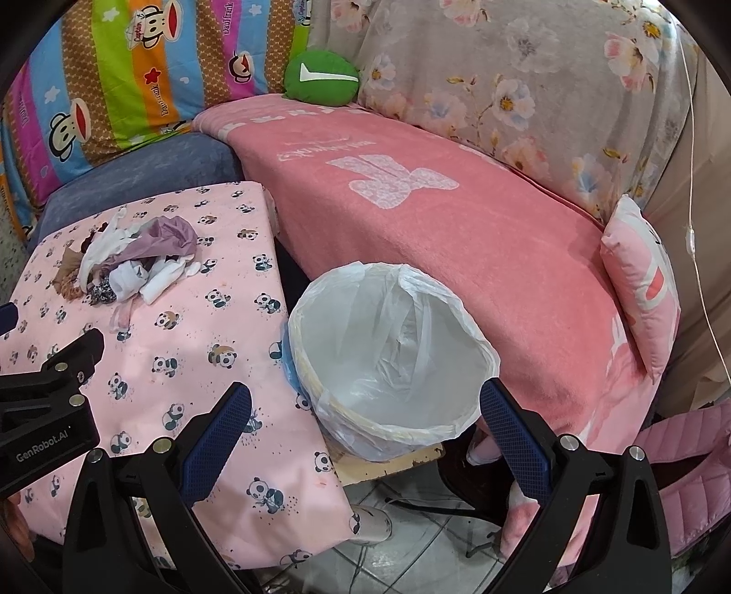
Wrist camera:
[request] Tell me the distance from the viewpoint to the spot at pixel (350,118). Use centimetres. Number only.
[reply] 87.0
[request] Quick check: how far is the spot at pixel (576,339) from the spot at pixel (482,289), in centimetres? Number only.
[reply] 17.9
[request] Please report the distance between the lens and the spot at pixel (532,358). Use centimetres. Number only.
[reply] 33.0
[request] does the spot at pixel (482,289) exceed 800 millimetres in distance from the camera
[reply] No
